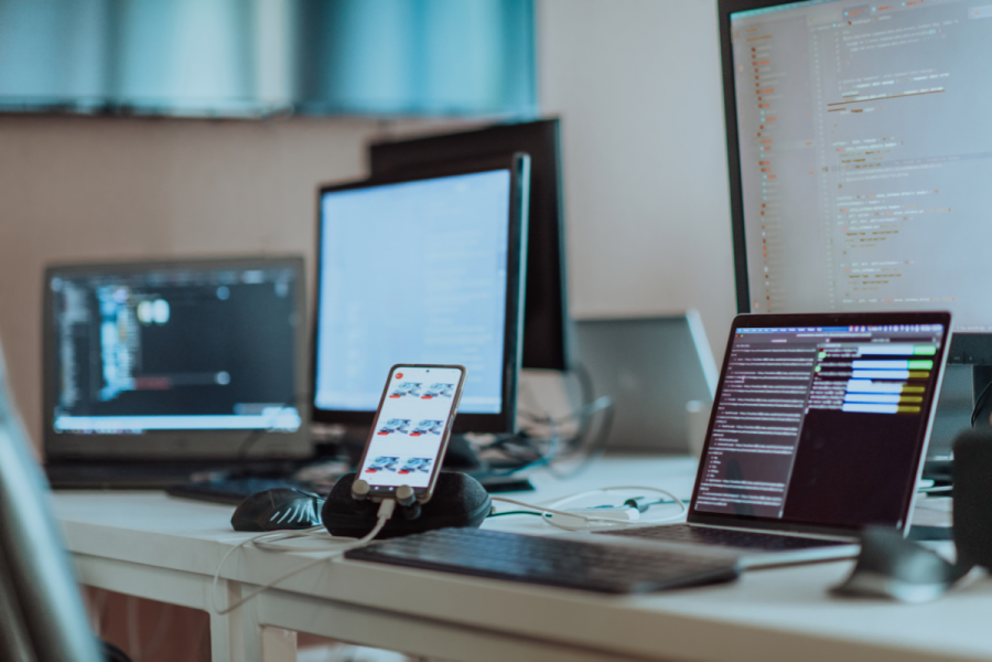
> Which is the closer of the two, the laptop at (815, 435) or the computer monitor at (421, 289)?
the laptop
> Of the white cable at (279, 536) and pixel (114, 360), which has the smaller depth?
the white cable at (279, 536)
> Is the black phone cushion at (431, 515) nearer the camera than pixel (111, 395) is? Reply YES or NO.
YES
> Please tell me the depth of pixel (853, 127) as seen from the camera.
132 cm
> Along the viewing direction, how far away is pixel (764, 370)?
124 cm
